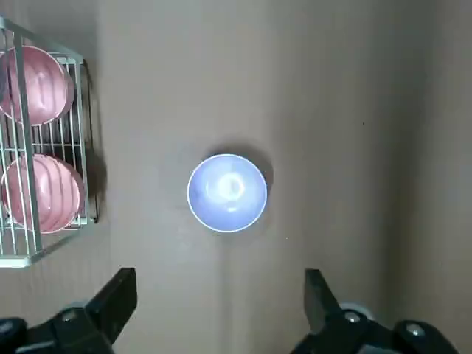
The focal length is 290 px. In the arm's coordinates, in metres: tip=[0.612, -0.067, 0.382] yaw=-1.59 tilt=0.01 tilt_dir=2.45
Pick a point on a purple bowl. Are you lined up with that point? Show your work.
Purple bowl: pixel (226, 193)
Going straight down, the gripper lands at: (237, 181)
Gap right in the image ≈ -0.020 m
Gap up in the image ≈ -0.024 m
Image right, in the arm's axes = (cos(yaw), sin(yaw)) = (cos(-1.59), sin(-1.59)) = (-0.019, -1.000)
Image up, in the arm's axes = (-sin(yaw), cos(yaw)) = (1.000, -0.019)
Move = gap right × image right + gap up × image up = -0.020 × (-0.019, -1.000) + (-0.024) × (1.000, -0.019) = (-0.024, 0.020) m
Target = tip + move = (0.612, -0.067) + (-0.024, 0.020) = (0.588, -0.047) m
Length of the move = √((-0.024)² + 0.020²) = 0.031 m
Lined up (within 0.02 m)? 0.031 ≥ 0.02, so no
